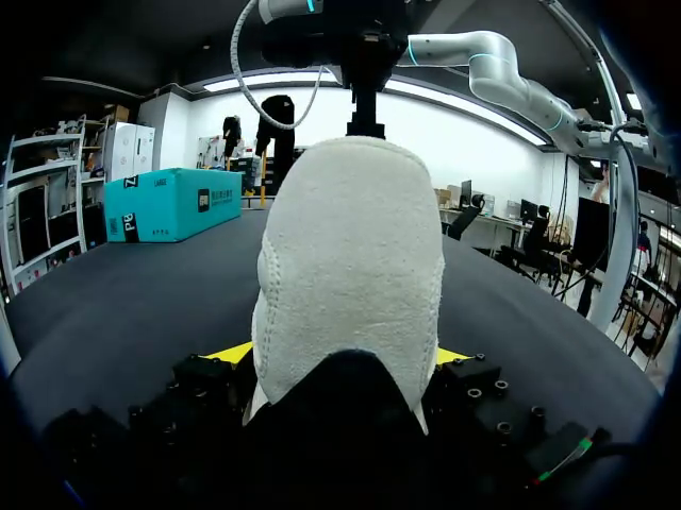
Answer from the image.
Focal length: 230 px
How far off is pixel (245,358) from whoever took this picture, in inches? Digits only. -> 3.3
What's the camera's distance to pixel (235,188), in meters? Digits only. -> 0.667
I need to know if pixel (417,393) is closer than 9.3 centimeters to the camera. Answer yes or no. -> yes
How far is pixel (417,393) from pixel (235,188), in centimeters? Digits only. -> 76.1
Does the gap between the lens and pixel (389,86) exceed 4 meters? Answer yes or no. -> no
